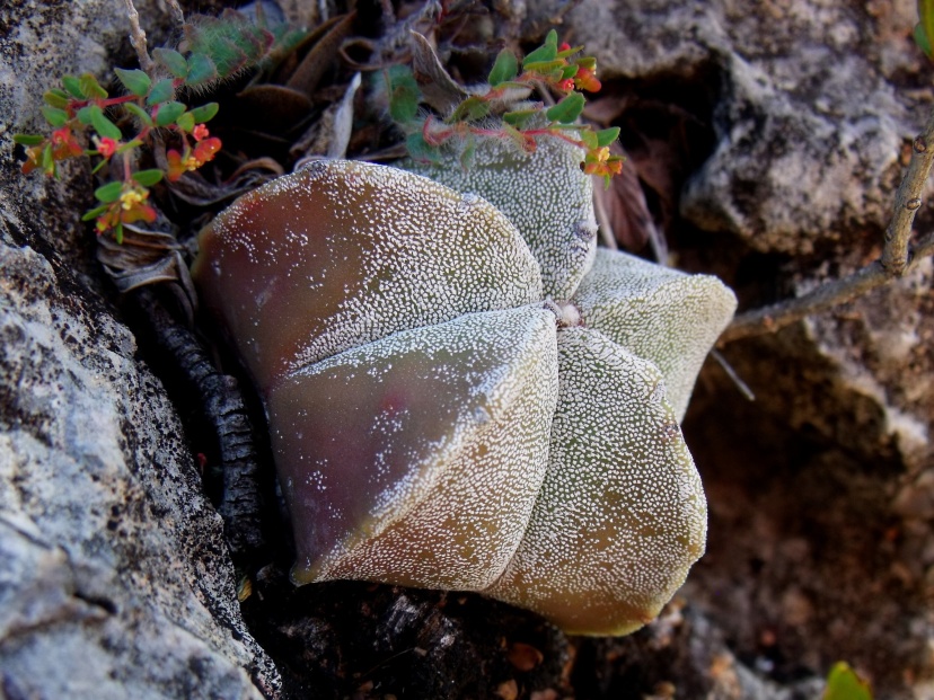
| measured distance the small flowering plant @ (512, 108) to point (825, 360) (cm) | 11.5 |
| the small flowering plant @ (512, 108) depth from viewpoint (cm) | 26.6 |
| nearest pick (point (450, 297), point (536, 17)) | point (450, 297) |
